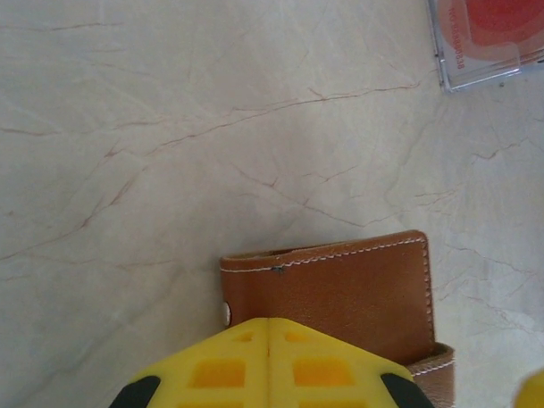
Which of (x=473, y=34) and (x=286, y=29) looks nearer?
(x=286, y=29)

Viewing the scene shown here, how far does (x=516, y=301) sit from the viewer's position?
0.687ft

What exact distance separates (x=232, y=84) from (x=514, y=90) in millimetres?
194

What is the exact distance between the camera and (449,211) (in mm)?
172

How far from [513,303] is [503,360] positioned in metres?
0.033

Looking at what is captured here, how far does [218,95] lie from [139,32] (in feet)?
0.087

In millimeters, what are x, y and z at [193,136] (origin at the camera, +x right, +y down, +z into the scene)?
(-23, -20, 101)

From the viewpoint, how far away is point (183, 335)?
0.098 meters

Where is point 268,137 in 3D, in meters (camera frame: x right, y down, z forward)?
(-0.001, -0.022, 0.115)

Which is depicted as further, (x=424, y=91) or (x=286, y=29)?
(x=424, y=91)

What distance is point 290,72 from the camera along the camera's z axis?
0.396 feet

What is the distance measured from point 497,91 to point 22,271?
0.239 m

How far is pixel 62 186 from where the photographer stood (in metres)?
0.082

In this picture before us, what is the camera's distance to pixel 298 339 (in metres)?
0.078

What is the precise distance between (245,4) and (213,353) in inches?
4.04

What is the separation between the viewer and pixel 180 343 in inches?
3.83

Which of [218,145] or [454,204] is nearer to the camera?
[218,145]

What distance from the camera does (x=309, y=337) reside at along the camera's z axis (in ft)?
0.257

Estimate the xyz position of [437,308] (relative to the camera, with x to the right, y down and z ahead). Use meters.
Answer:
(0.078, 0.049, 0.165)

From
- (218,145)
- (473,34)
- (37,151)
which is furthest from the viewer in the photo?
(473,34)

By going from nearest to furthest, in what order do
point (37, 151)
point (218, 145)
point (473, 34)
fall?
1. point (37, 151)
2. point (218, 145)
3. point (473, 34)

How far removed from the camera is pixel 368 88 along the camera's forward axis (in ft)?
0.467

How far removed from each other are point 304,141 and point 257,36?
0.038 metres
